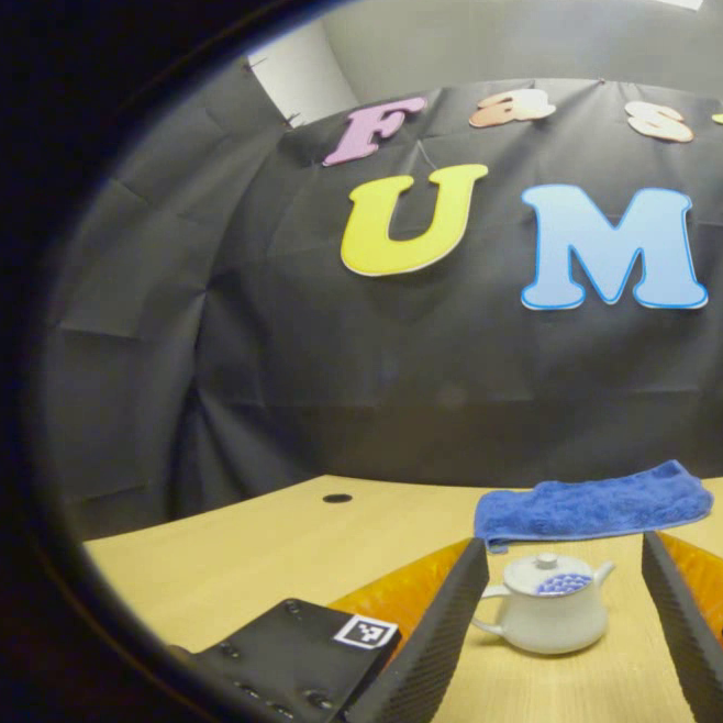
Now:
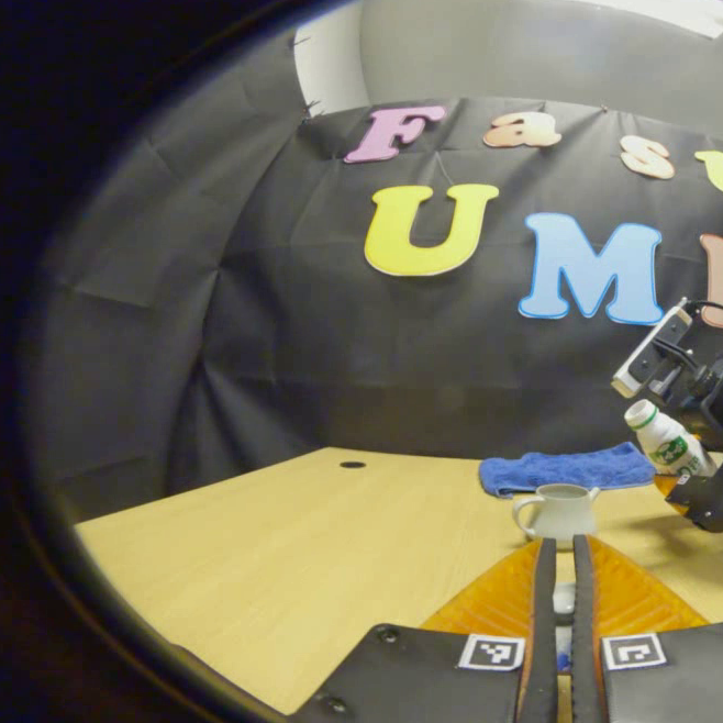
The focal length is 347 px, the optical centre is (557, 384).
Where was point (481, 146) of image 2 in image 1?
[467, 128]
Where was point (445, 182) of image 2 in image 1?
[428, 169]
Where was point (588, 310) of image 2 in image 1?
[610, 294]
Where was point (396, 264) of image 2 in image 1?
[374, 263]
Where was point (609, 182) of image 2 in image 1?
[618, 149]
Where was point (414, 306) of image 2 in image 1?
[400, 308]
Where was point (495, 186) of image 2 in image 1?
[483, 164]
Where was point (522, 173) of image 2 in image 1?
[515, 148]
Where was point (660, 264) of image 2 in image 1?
[695, 233]
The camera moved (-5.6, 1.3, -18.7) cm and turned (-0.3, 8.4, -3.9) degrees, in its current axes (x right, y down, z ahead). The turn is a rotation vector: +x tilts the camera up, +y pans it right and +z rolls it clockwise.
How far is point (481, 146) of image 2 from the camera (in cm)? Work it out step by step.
Same point in image 1: (467, 128)
Lens distortion: too large to triangulate
Depth: about 84.5 cm
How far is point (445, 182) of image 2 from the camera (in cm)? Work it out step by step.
Same point in image 1: (428, 169)
Lens distortion: too large to triangulate
Depth: about 81.7 cm
